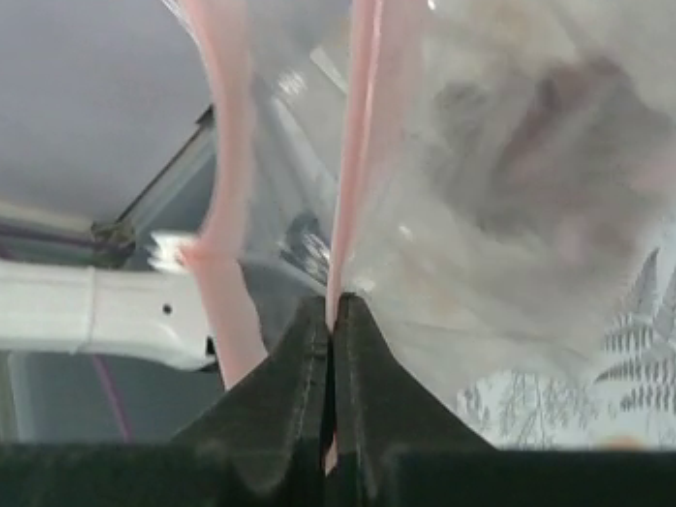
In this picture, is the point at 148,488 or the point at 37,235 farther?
the point at 37,235

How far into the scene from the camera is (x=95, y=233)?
0.883 meters

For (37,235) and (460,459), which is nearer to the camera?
(460,459)

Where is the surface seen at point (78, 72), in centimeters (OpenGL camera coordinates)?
(-24.5, 17.1, -70.9)

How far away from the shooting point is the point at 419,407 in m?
0.089

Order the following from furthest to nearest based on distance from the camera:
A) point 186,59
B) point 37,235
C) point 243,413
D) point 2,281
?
point 37,235 > point 186,59 > point 2,281 > point 243,413

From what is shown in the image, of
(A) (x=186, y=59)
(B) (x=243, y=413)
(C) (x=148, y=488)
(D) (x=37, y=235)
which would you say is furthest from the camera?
(D) (x=37, y=235)

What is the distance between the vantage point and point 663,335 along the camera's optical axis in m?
0.473

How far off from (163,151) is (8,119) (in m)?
0.170

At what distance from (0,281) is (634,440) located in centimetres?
40.0

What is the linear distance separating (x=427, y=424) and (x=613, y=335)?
1.458 ft

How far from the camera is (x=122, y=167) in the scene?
0.836 metres

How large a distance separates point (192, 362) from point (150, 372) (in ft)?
1.014

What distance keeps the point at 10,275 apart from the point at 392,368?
42.0cm

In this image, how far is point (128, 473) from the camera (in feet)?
0.111

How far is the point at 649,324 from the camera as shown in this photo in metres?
0.480

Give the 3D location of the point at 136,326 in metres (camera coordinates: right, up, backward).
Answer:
(-0.130, -0.046, -0.496)

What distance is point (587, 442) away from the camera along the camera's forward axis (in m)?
0.492

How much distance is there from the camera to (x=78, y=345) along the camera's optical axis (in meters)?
0.484

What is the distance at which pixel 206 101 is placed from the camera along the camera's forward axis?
0.799 metres

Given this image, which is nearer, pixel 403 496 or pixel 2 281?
pixel 403 496

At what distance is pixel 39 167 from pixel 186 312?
369 millimetres

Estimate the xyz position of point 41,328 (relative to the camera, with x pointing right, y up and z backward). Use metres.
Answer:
(-0.181, -0.045, -0.468)
